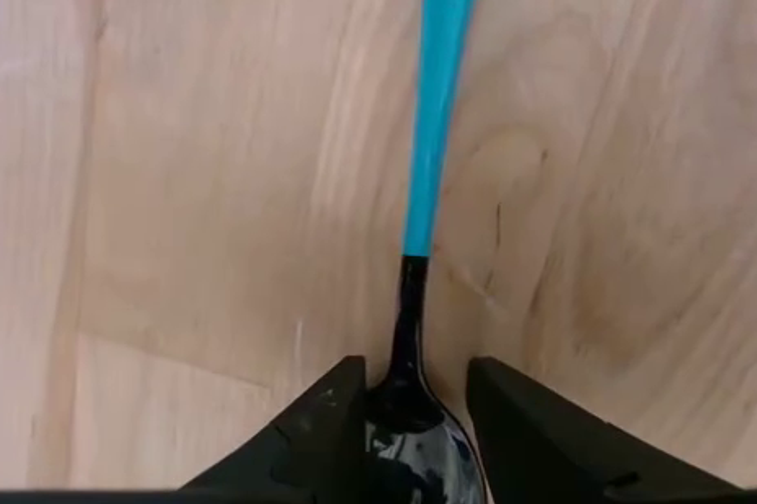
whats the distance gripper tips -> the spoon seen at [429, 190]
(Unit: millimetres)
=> 40 millimetres
